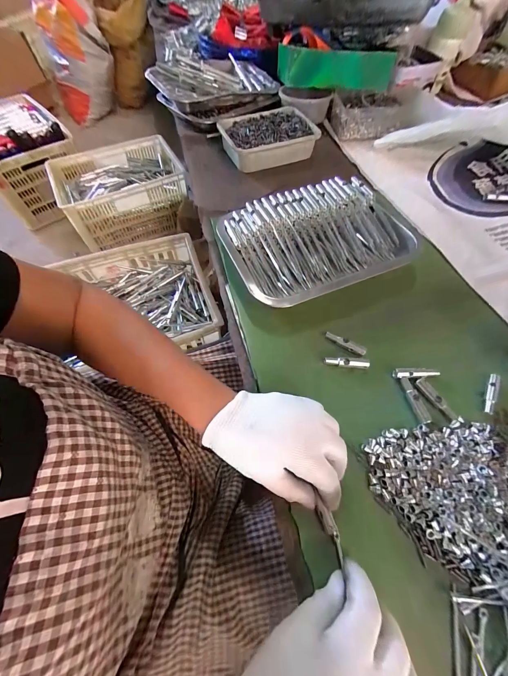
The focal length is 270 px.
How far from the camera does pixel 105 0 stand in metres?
1.312

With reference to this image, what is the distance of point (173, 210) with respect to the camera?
1.130 m

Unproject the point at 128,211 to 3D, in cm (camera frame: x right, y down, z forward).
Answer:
(-47.9, -48.3, 103.9)

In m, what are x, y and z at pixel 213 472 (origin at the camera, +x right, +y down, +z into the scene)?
(-0.064, 0.213, 0.429)

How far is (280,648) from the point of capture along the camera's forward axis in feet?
0.621

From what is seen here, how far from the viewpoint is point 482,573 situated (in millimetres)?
229

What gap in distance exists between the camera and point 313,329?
1.150ft

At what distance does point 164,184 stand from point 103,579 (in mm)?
1197

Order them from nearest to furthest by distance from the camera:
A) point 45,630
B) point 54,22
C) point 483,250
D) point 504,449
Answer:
point 45,630 < point 504,449 < point 483,250 < point 54,22

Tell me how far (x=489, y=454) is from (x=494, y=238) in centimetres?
35.5

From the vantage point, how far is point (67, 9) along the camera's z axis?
4.337ft

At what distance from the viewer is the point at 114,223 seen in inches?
41.22

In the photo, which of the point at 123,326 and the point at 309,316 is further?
the point at 309,316

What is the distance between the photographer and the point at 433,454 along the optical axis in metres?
0.274

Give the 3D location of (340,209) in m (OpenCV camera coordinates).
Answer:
(0.129, -0.190, 0.403)

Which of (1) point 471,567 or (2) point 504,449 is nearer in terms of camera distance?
(1) point 471,567

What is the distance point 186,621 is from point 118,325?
0.347 meters

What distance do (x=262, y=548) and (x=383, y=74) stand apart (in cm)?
99.0

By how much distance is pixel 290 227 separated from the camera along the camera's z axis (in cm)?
38.9

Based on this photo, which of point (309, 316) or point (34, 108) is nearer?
point (309, 316)

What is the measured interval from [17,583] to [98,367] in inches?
7.75

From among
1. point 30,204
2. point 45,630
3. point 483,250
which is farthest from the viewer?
point 30,204

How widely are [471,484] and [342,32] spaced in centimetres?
85.3
